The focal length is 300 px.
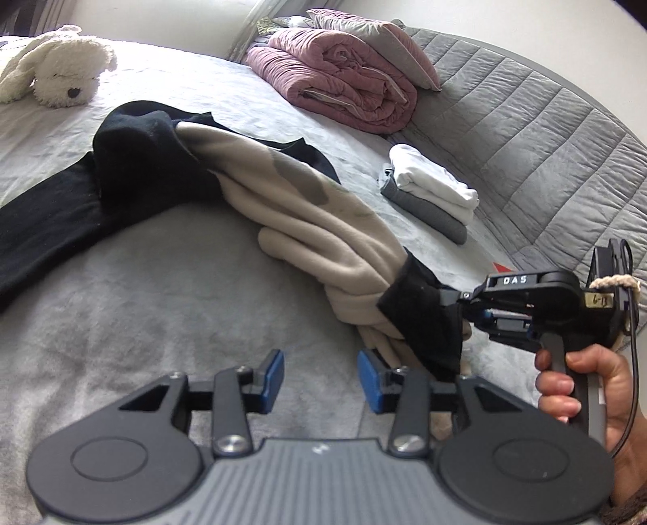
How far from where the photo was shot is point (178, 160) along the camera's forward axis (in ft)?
0.699

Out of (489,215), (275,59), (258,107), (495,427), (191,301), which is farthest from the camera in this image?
(275,59)

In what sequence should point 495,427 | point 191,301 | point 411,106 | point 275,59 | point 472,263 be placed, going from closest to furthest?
1. point 495,427
2. point 191,301
3. point 472,263
4. point 275,59
5. point 411,106

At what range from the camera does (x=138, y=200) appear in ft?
0.656

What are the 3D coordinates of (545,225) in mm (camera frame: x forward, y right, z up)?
(657, 625, 167)

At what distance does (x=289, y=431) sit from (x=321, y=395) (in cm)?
3.4

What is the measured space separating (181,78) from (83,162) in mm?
560

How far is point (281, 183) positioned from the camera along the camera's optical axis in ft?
0.754

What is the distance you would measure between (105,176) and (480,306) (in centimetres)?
33.4

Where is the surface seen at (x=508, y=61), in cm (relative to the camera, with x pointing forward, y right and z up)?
(74.9, 72.6, 86.5)

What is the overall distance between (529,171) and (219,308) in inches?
36.62

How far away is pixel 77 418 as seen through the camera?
0.094m

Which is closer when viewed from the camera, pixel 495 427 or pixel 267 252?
pixel 495 427

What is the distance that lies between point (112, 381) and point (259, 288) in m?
0.124

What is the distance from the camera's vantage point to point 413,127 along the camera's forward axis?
102.6 centimetres

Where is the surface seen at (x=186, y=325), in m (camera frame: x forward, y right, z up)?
(0.165, -0.079, -0.024)

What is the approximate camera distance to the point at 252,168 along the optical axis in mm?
230

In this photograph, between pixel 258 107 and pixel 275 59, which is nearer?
pixel 258 107

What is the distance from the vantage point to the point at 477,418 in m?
0.065

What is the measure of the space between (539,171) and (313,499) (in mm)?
982

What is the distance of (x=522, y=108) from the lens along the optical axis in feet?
2.379

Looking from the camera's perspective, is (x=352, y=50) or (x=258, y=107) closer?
(x=258, y=107)

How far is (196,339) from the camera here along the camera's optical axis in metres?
0.162
